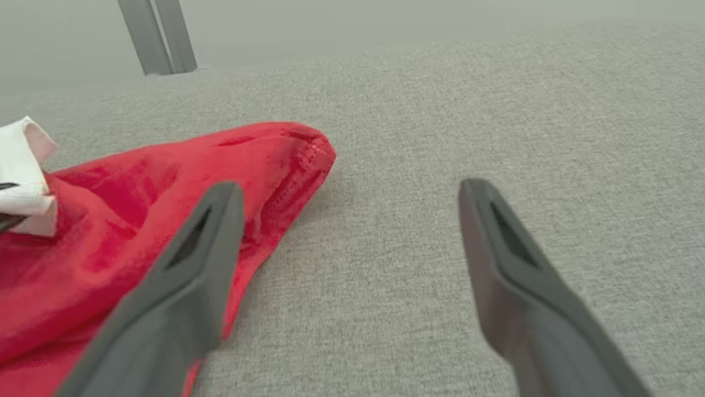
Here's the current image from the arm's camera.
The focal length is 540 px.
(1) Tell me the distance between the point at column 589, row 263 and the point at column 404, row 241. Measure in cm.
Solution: It comes to 7.7 centimeters.
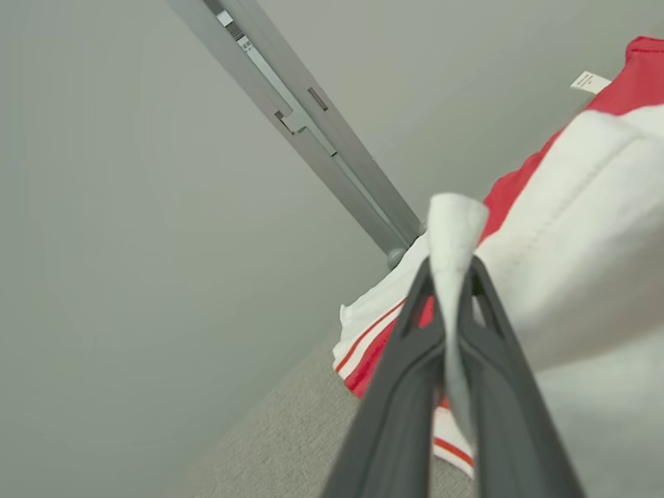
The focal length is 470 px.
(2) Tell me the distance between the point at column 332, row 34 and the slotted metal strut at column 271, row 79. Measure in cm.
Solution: It comes to 10.4 centimeters.
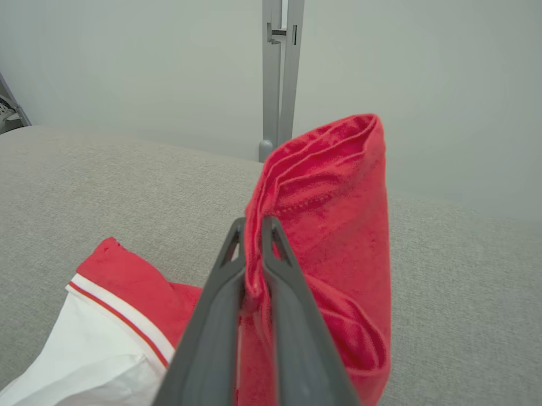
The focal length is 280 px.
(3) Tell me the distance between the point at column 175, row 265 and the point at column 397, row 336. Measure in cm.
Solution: It comes to 21.4 centimeters.
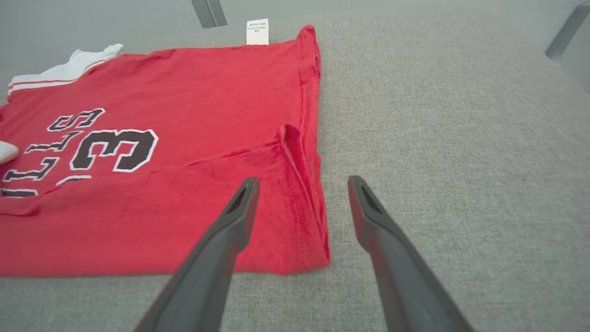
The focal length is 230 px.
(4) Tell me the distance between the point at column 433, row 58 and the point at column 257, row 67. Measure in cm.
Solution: It comes to 18.3 centimeters.
